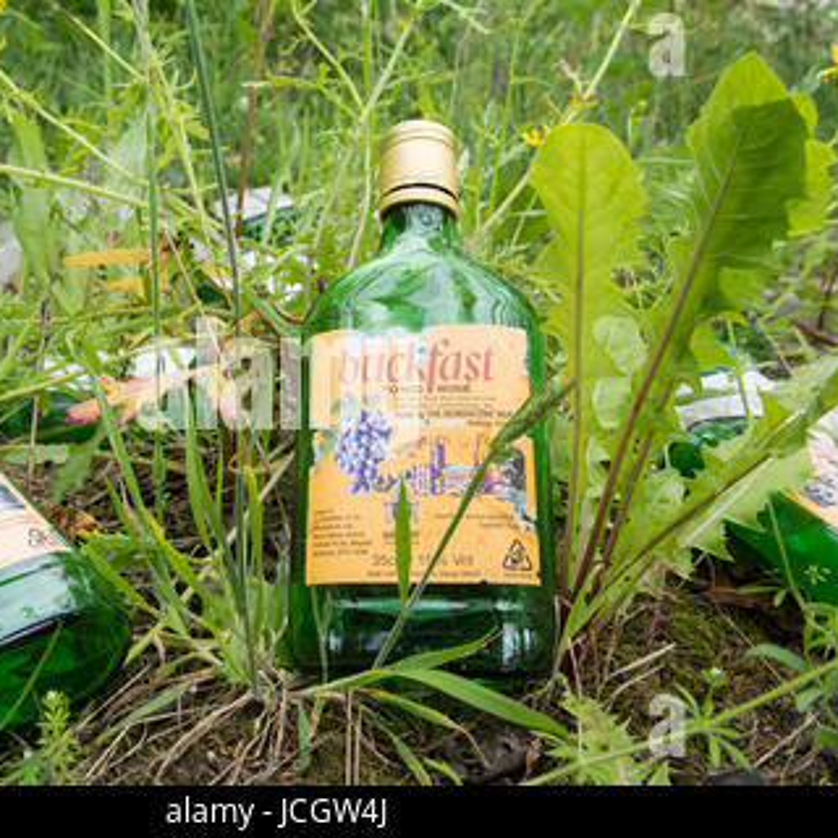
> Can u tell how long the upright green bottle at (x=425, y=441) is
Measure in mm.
174
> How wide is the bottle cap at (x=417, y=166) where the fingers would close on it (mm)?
27
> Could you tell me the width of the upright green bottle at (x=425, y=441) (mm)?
81
